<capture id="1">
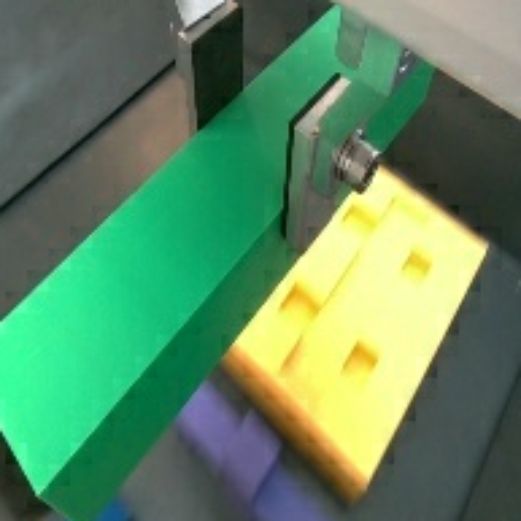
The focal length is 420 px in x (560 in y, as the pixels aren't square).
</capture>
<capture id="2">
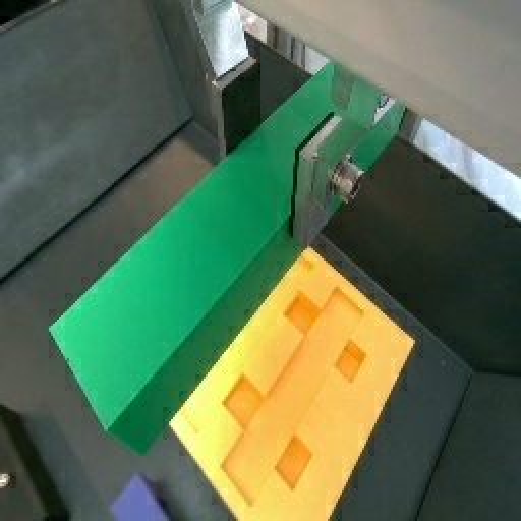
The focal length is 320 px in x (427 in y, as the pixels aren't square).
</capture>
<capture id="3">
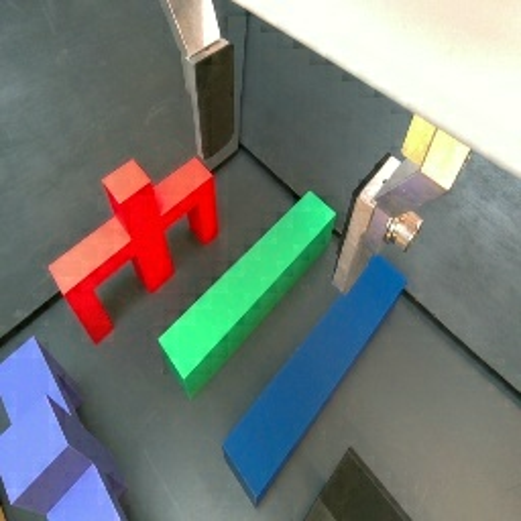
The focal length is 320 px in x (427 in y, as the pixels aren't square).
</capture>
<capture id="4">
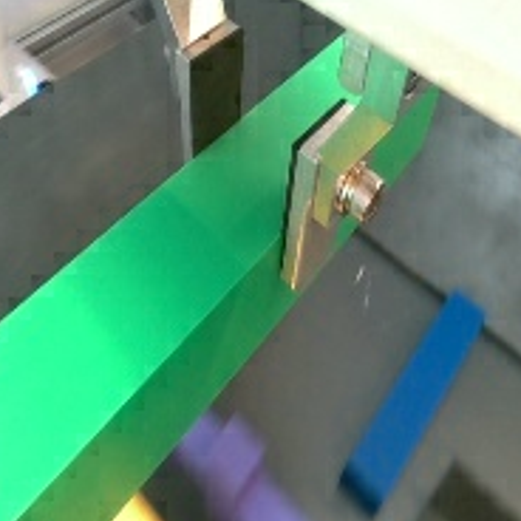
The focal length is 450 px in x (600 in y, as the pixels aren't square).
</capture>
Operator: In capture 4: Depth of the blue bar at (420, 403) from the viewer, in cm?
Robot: 40.3cm
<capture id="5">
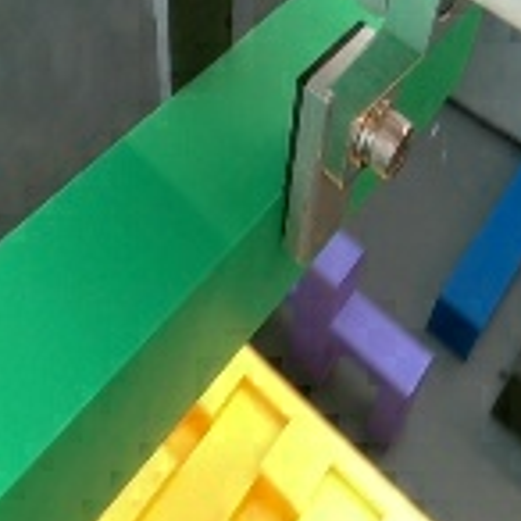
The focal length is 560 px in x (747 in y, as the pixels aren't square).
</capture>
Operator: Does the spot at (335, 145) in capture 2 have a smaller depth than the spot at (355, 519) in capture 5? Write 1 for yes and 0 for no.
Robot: 1
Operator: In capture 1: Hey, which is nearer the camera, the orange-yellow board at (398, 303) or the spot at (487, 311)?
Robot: the orange-yellow board at (398, 303)
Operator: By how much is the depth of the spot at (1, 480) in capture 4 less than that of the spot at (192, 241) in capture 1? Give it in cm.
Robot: 4.0cm
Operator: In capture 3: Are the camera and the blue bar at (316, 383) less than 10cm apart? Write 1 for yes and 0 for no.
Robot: 0
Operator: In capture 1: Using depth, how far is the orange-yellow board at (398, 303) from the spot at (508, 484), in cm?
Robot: 14.4cm
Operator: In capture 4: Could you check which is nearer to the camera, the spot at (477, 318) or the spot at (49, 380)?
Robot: the spot at (49, 380)
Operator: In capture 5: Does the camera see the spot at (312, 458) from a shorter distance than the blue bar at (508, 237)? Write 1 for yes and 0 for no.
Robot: 1
